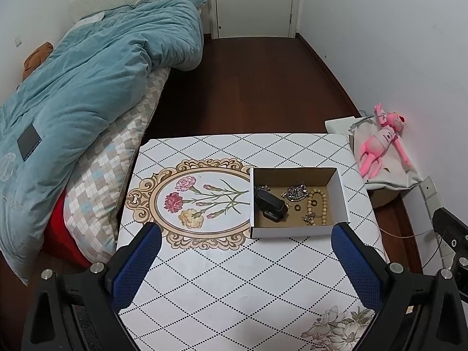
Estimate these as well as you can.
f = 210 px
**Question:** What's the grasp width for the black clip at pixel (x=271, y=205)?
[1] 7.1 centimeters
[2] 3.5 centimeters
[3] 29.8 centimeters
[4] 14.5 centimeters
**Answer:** [1] 7.1 centimeters

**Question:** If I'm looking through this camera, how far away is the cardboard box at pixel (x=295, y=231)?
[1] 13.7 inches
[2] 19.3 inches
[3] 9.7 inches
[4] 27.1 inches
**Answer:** [1] 13.7 inches

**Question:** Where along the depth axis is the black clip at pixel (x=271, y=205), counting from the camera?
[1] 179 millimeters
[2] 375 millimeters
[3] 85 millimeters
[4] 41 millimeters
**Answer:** [2] 375 millimeters

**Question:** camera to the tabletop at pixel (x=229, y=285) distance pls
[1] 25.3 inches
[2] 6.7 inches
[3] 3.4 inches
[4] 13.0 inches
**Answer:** [4] 13.0 inches

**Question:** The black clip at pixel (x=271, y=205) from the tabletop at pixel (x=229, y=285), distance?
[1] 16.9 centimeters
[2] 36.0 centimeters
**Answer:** [1] 16.9 centimeters

